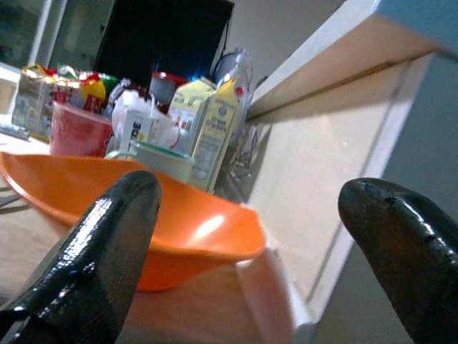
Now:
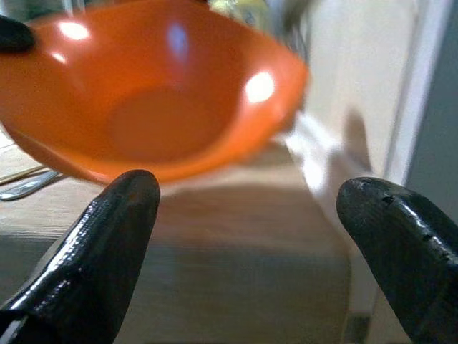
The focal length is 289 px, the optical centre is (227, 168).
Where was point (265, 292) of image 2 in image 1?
out of view
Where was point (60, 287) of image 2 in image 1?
on the gripper
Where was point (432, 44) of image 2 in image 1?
hidden
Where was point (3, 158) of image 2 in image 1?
out of view
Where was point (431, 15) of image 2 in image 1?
hidden
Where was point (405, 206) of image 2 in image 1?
on the gripper
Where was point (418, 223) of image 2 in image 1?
on the gripper
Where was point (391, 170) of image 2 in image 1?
[317, 296]
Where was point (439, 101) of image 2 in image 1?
[359, 257]
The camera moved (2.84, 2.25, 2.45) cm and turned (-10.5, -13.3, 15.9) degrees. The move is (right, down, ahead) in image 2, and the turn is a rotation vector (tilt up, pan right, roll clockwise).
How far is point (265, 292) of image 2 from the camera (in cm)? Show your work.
Match in image 1: out of view, so can't triangulate
Estimated depth: about 15.9 cm
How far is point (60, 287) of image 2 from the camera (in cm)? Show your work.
Match in image 1: it moves with the camera, so can't triangulate
Estimated depth: about 5.4 cm
